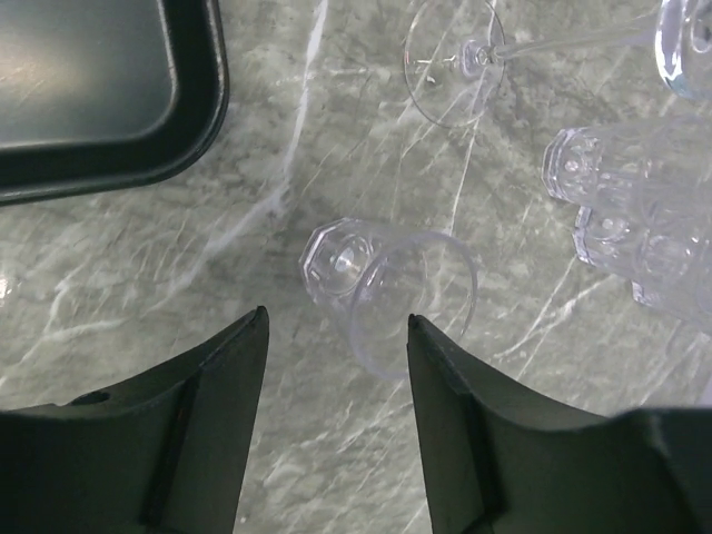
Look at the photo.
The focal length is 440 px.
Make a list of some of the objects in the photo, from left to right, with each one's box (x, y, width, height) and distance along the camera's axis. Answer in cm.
black tray: [0, 0, 228, 204]; 16.1 cm
clear plastic cup: [299, 218, 178, 161]; 24.3 cm
clear wine glass: [404, 0, 308, 128]; 23.3 cm
clear plastic cup: [542, 116, 170, 109]; 34.1 cm
clear plastic cup: [573, 207, 131, 83]; 40.2 cm

